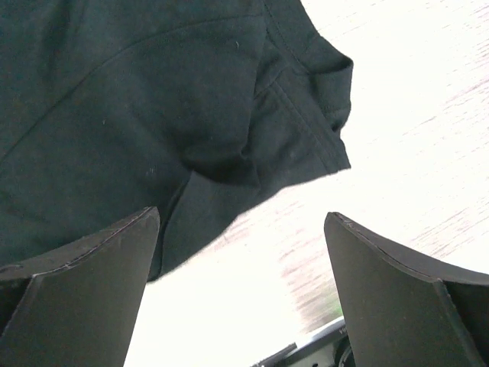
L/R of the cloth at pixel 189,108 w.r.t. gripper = left
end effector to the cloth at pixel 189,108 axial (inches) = 2.7
